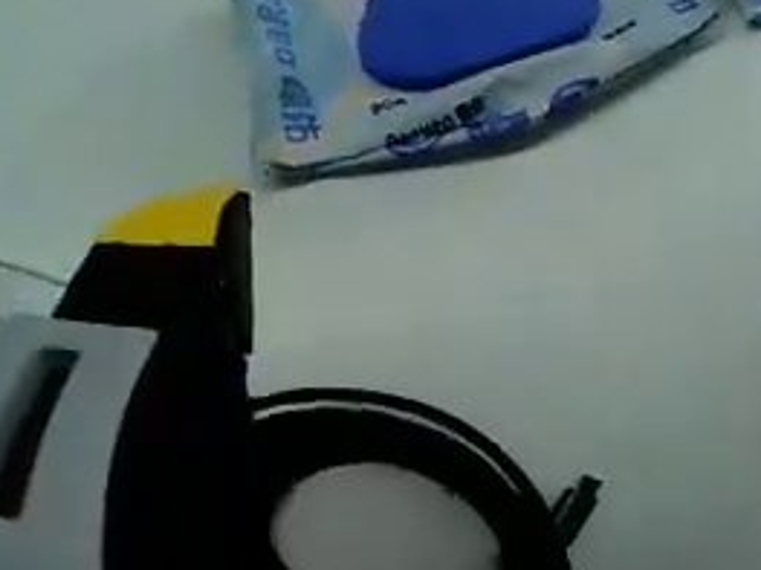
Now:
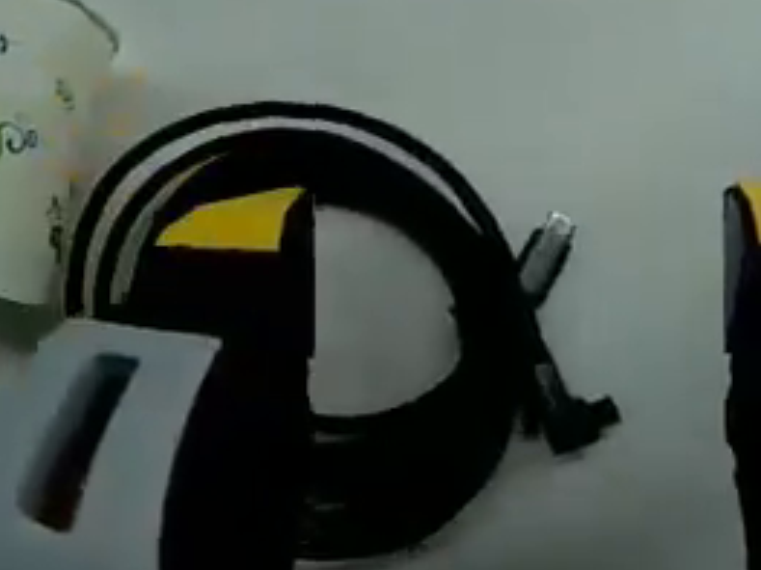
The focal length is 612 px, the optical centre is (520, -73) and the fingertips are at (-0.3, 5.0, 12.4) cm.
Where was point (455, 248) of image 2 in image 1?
[497, 503]
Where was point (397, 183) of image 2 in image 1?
[443, 452]
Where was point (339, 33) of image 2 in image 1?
[383, 307]
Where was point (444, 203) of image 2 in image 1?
[487, 469]
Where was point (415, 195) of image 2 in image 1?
[459, 461]
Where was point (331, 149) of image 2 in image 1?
[379, 424]
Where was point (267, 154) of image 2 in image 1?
[316, 428]
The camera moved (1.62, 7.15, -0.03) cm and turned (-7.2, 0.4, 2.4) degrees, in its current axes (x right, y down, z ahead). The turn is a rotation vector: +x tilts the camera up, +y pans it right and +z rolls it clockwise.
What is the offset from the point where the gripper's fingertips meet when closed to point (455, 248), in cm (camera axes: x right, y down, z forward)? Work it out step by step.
In image 1: (497, 503)
Lens distortion: too large to triangulate
Depth ≈ 13.5 cm
Right of the camera ≈ -1.6 cm
Down from the camera ≈ 7.9 cm
Offset = (right, down, depth) - fingertips = (-1.6, 7.9, 13.5) - (-0.3, 5.0, 12.4) = (-1.3, 2.9, 1.1) cm
Is that point where the fingertips would close? no
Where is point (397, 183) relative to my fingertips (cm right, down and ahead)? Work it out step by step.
In image 1: (443, 452)
Lens distortion: too large to triangulate
Depth ≈ 14.4 cm
Right of the camera ≈ -3.1 cm
Down from the camera ≈ 6.5 cm
Offset = (right, down, depth) - fingertips = (-3.1, 6.5, 14.4) - (-0.3, 5.0, 12.4) = (-2.8, 1.5, 2.0) cm
Is that point where the fingertips would close? no
